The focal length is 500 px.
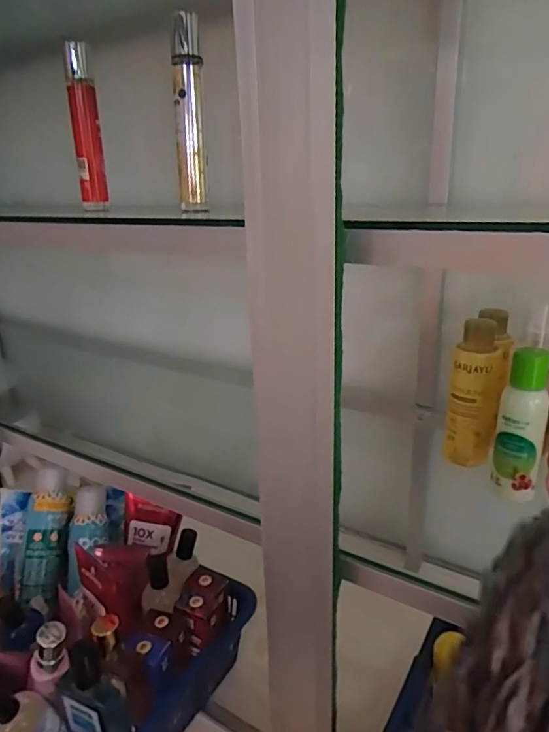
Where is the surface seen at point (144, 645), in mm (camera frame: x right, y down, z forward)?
(-120, 257, 462)

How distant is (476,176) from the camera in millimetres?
581

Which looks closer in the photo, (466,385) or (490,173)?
(466,385)

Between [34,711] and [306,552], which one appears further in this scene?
[34,711]

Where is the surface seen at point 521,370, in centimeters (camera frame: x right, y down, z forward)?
(19.5, 0.4, 39.8)

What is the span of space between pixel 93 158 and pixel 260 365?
1.181 ft

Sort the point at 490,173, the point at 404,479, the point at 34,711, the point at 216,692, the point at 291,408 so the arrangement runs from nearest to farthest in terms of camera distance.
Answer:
the point at 291,408, the point at 34,711, the point at 216,692, the point at 490,173, the point at 404,479

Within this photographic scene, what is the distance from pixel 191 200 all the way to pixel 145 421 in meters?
0.77

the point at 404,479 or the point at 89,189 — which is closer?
the point at 89,189

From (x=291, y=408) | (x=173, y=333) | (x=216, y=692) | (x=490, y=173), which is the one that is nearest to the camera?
(x=291, y=408)

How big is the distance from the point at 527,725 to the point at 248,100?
32.4 cm

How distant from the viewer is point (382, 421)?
0.62 meters

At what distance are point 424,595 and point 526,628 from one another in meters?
0.18

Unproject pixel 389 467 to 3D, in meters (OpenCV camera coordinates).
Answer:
(0.147, 0.130, 0.644)

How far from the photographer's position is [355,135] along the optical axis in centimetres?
45.9

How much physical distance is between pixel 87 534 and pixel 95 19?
2.347 ft

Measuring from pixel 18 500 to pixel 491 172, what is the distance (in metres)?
0.66

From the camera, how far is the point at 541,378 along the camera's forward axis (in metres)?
0.39

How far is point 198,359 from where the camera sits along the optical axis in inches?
48.43

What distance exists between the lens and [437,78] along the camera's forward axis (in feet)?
1.59

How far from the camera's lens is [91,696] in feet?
1.38

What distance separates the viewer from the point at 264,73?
0.26m

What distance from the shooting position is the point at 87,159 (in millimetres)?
535
